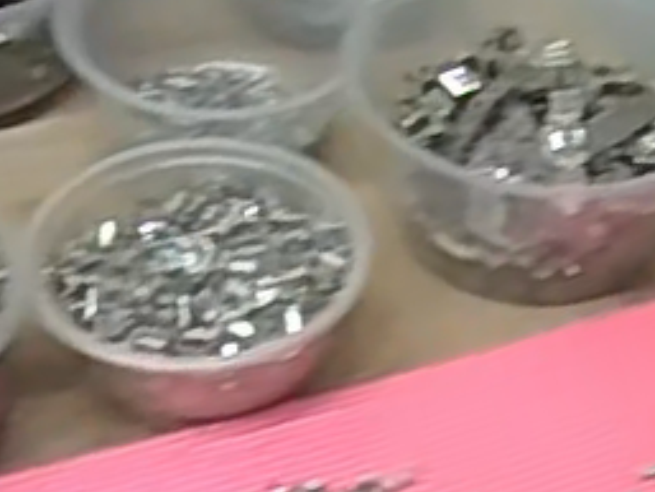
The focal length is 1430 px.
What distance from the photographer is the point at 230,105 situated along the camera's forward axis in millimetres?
575

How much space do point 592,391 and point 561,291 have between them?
0.176 ft

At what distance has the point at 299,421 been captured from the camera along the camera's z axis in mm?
465

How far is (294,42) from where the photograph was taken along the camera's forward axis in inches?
25.10

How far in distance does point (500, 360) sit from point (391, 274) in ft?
0.193

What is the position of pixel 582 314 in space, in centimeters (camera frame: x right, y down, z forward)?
(9.0, 2.4, 49.9)

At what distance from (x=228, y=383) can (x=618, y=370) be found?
0.131 m

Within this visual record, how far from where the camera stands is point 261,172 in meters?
0.507

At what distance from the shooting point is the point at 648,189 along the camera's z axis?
0.493m

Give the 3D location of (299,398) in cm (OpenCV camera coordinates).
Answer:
(-0.9, 5.0, 47.5)

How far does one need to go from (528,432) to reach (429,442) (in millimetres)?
32

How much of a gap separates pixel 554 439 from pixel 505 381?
0.031 m

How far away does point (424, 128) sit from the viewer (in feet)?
1.730

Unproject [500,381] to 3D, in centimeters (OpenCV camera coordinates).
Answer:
(5.8, 4.5, 47.7)

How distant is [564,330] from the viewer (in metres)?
0.494

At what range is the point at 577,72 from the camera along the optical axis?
1.753ft

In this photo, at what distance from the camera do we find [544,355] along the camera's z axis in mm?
484

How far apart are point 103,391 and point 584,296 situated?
17.2 centimetres
